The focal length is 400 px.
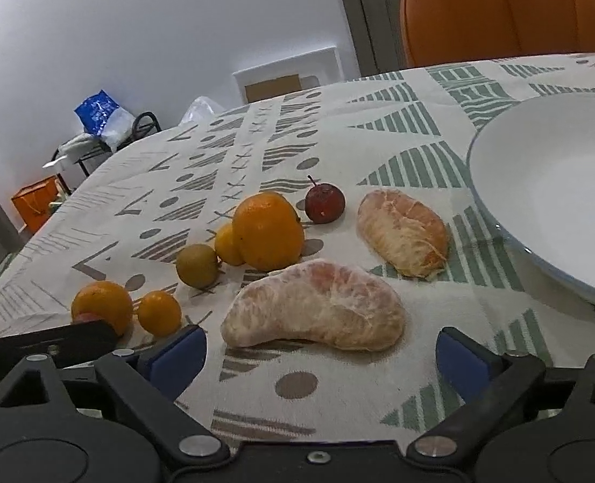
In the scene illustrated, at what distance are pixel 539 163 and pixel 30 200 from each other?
2649 mm

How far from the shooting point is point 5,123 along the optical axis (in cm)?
193.6

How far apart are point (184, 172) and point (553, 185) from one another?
1.059 feet

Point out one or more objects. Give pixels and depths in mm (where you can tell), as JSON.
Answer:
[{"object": "orange chair", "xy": [517, 2], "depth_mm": 570}, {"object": "plate", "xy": [511, 211]}]

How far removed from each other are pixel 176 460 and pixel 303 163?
28.0 centimetres

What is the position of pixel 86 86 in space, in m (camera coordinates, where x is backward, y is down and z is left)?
(-1.760, -0.789, 1.102)

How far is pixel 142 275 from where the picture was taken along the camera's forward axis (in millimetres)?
269

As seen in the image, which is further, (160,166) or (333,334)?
(160,166)

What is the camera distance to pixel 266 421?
15.6 cm

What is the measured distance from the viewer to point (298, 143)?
335mm

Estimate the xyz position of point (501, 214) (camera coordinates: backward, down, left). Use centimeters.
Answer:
(-16.3, -1.2, -9.0)

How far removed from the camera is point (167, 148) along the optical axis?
47.3 cm

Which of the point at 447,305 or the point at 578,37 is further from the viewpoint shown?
the point at 578,37

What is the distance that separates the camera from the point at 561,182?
0.671 ft

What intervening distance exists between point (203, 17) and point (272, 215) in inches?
65.22

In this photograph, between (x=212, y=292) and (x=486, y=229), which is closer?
(x=486, y=229)

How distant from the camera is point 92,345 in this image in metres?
0.15

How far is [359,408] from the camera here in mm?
149
